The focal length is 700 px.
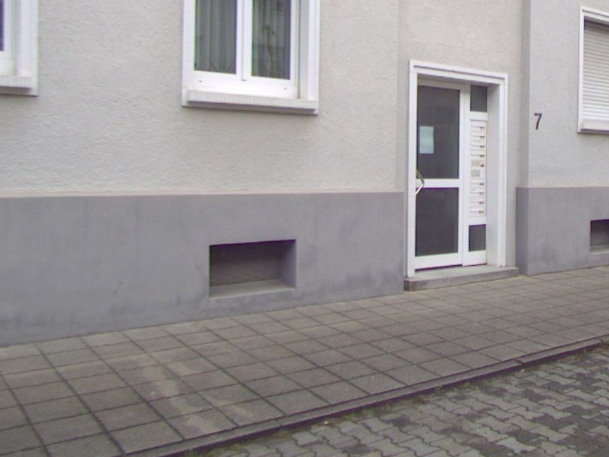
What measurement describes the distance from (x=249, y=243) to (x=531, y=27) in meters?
4.34

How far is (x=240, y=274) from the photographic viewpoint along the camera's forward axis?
6.57 meters

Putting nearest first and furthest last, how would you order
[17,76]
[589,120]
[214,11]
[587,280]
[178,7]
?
[17,76] → [178,7] → [214,11] → [587,280] → [589,120]

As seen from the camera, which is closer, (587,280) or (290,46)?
(290,46)

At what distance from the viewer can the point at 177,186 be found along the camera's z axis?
19.8 ft

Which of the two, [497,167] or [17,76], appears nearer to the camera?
[17,76]

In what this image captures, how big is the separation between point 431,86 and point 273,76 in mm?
2055

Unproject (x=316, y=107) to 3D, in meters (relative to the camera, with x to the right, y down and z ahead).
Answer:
(0.13, -1.10, 6.59)

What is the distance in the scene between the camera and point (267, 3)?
6809 millimetres

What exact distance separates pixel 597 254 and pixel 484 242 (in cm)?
175

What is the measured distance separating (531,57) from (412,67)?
71.5 inches

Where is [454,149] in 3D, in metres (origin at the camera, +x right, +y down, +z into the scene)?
(1.81, -0.90, 8.24)

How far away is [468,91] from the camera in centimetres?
804

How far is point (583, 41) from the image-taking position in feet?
28.2

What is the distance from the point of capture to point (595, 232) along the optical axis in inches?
363

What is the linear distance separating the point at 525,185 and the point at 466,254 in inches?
43.4

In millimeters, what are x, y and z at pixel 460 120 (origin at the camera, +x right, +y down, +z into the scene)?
(1842, -1220, 8033)

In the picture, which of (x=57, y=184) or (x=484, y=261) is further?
(x=484, y=261)

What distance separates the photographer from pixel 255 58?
6747 mm

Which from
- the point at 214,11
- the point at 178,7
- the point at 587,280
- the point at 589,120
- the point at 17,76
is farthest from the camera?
the point at 589,120

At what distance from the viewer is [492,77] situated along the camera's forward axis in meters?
7.99

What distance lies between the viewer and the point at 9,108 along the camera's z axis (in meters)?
5.35

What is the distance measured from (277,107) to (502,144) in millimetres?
3122
